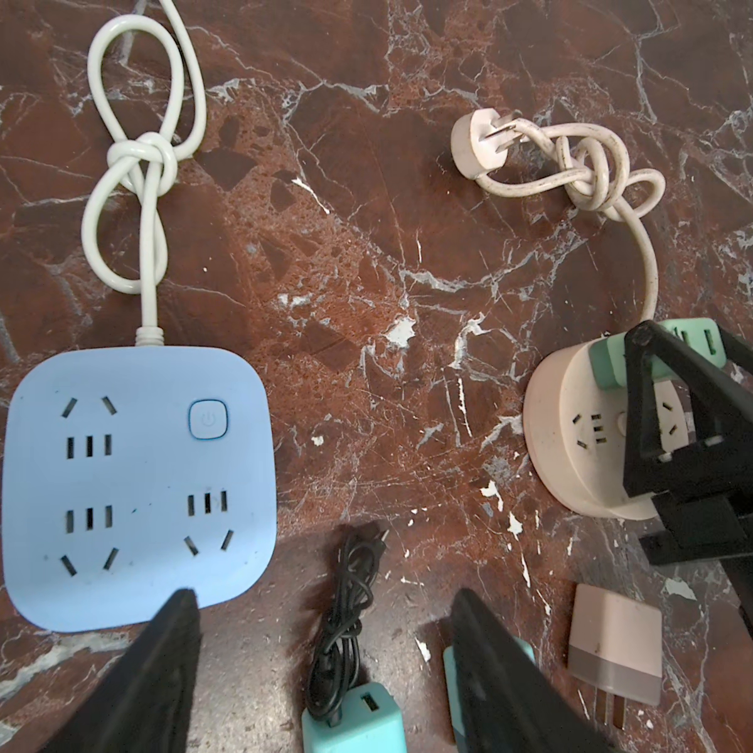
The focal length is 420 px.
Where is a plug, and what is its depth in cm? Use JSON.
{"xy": [484, 137], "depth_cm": 25.6}
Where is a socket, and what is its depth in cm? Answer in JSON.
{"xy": [137, 477], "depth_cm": 16.3}
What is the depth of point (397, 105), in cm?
27.8
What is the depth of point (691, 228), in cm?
35.0
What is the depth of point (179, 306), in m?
0.210
